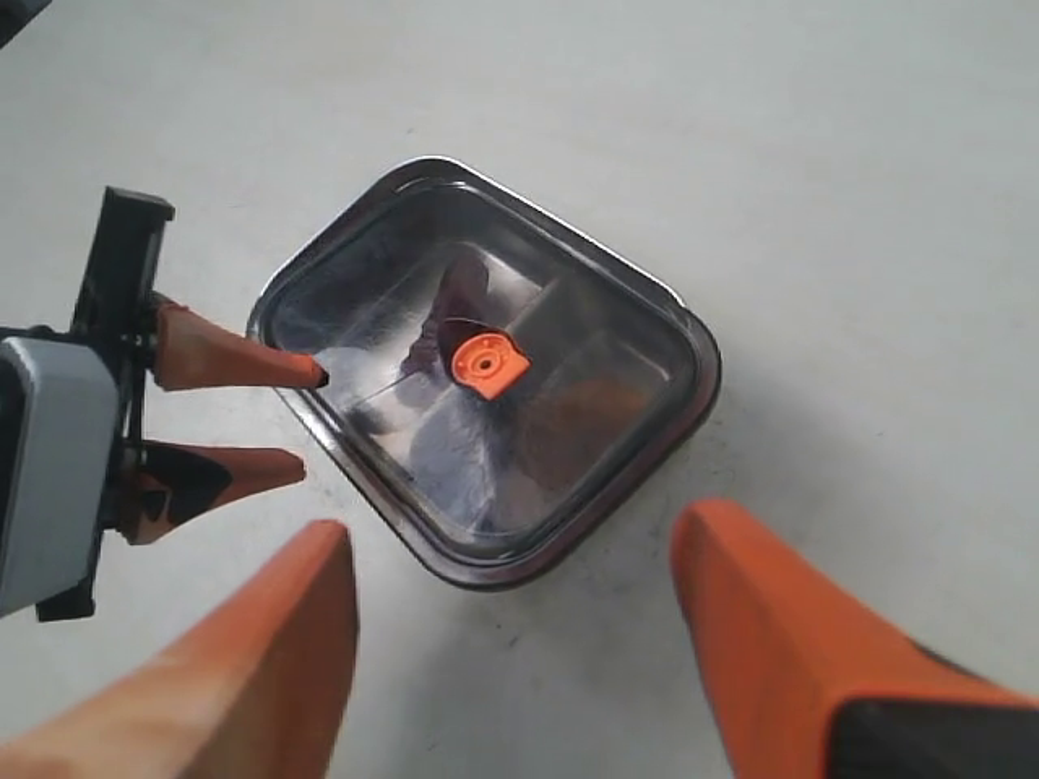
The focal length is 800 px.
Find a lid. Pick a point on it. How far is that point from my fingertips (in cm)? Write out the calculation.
Where the fingertips would meet: at (528, 582), depth ≈ 12.0 cm
Lid: at (416, 283), depth ≈ 50.0 cm
Forward = object depth - fingertip depth = 50.0 - 12.0 = 38.0 cm
Right of the fingertips ≈ -6.5 cm
Down from the fingertips ≈ -8.0 cm
Straight-line distance = sqrt(forward^2 + right^2 + down^2) = sqrt(38.0^2 + (-6.5)^2 + (-8.0)^2) = 39.4 cm
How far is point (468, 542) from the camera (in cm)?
33.5
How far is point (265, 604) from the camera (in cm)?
9.0
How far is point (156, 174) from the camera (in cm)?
63.7
